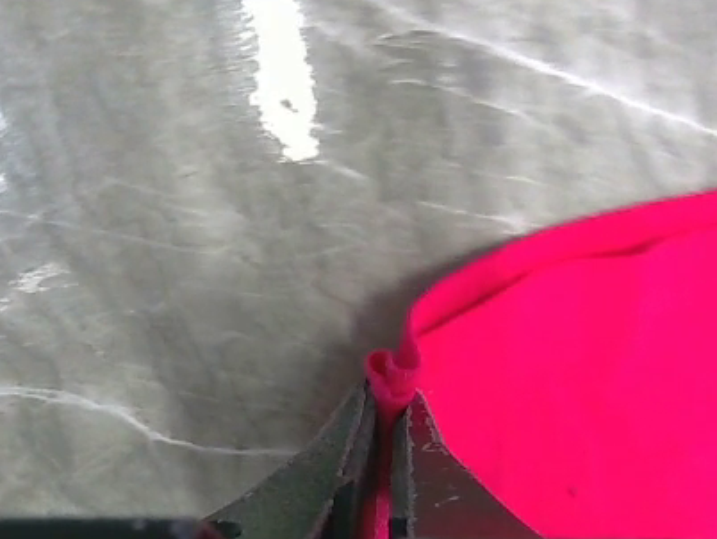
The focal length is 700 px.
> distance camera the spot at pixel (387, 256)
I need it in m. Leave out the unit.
0.164
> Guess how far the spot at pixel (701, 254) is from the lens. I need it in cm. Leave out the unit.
18.5
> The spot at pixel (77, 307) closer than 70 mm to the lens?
nope
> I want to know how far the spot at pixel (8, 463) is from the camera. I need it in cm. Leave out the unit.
15.1
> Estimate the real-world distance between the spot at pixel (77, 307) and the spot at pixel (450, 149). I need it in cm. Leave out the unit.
8.8
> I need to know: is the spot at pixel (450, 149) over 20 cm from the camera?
nope
